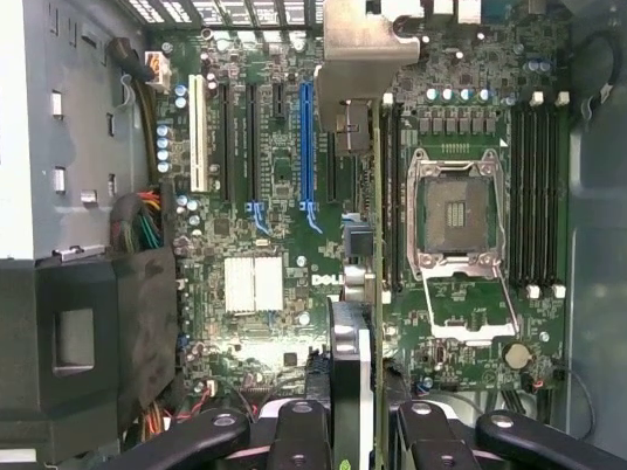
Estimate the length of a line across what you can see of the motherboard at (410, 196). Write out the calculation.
Actual span ≈ 30.2 cm
Opposite edges: (177, 203), (565, 192)
Span in pixels = √((565 - 177)² + (203 - 192)²) = 388 px
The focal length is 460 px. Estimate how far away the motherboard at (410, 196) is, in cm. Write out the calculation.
Depth = focal length · actual span / span in pixels = 460 · 30.2 / 388 = 35.8 cm
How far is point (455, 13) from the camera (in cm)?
32.8
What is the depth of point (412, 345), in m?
0.367
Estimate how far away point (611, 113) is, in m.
0.315
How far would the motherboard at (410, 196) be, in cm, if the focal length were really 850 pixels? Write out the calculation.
Depth = focal length · actual span / span in pixels = 850 · 30.2 / 388 = 66.2 cm
